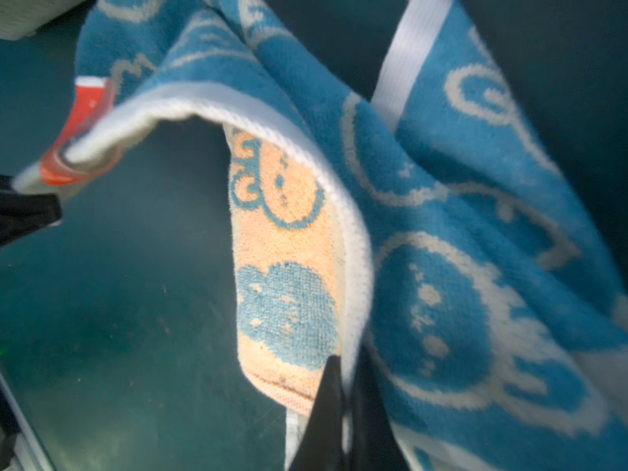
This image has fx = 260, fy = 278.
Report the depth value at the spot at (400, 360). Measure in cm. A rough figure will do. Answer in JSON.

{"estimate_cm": 9}

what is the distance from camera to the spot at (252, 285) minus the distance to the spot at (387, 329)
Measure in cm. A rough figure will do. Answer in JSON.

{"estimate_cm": 3}

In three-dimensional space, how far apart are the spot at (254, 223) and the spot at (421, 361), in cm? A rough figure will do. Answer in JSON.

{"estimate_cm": 8}

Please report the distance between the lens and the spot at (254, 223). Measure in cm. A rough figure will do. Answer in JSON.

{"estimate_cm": 12}

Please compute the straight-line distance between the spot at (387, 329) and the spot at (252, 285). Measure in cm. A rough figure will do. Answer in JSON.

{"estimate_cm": 6}

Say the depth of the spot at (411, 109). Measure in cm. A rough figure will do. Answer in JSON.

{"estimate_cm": 10}

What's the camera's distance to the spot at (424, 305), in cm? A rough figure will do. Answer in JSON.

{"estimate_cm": 9}

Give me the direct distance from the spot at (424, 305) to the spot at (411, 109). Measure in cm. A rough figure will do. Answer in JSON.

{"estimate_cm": 7}

